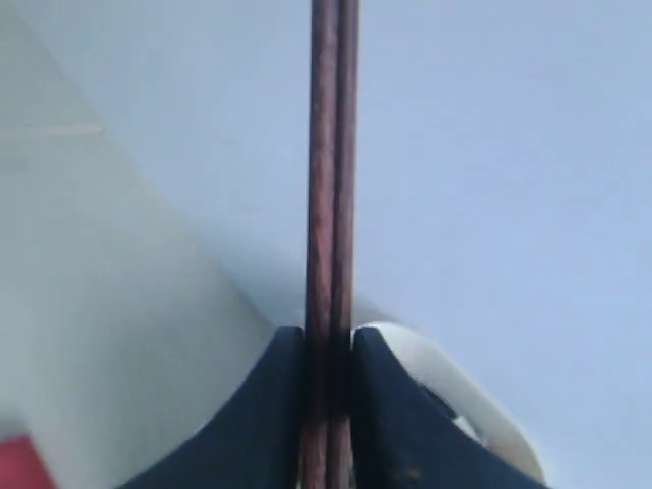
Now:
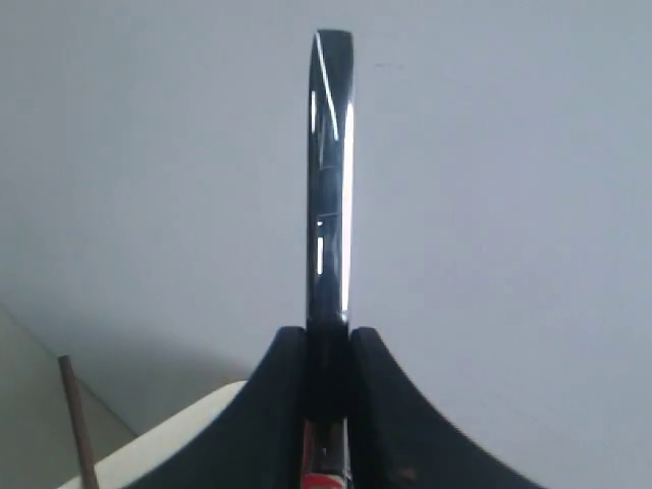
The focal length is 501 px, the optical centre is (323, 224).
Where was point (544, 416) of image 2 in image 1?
[636, 387]
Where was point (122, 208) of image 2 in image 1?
[295, 168]
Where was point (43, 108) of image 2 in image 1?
[237, 78]
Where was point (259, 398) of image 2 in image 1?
on the gripper
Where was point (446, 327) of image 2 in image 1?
[562, 306]
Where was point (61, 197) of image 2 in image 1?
[246, 151]
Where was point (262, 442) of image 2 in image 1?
on the gripper
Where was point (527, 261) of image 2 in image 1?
[643, 266]
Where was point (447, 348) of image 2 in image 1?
[560, 322]
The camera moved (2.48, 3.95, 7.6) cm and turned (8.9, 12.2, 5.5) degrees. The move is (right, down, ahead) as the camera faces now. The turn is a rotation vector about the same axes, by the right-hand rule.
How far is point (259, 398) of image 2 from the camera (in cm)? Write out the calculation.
In image 1: it moves with the camera, so can't triangulate
Depth by eye ≈ 8.4 cm
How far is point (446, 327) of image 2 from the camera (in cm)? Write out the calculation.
In image 1: (562, 306)
Lens distortion: small
With the camera's turn undone = (562, 306) rotated by (-8.9, -12.2, -5.5) degrees = (457, 362)
Disparity in y = 362 - 327 = 35 px
Pixels from centre = 362 - 224 = 138 px
Depth = (focal length × move down - pixels from centre × move ahead) / disparity = (501 × 3.95 - 138 × 7.6) / 35 = (1978.95 - 1048.8) / 35 = 930.15 / 35 = 26.6 cm
